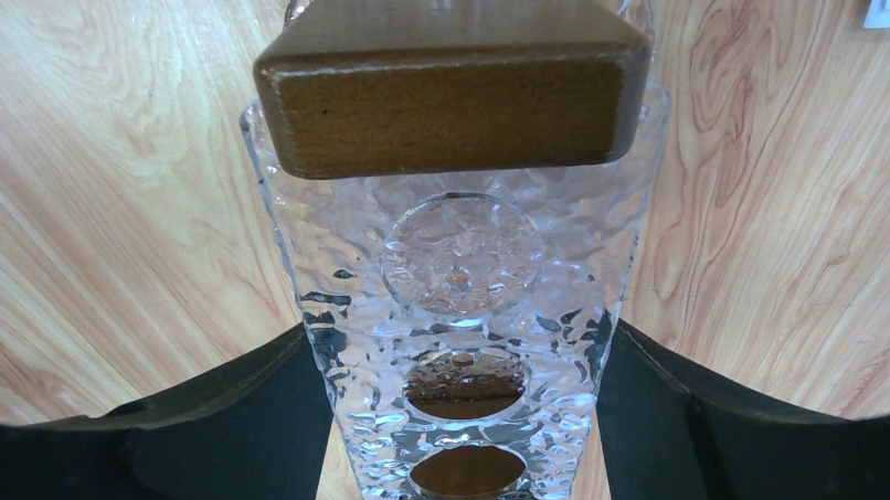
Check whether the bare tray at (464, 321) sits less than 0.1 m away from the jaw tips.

Yep.

